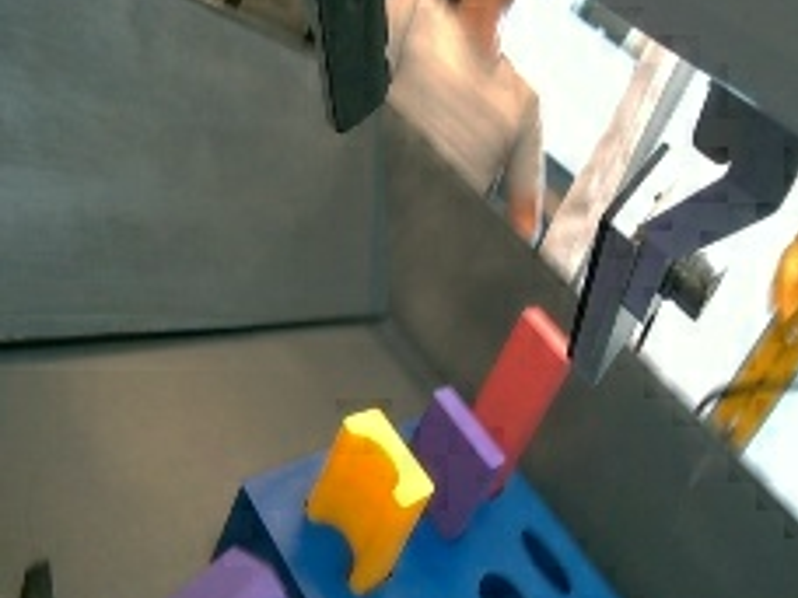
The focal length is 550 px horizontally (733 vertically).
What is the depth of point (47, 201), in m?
0.341
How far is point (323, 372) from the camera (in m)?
0.483
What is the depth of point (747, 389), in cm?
50.0
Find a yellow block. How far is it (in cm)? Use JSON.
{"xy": [372, 487], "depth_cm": 28.9}
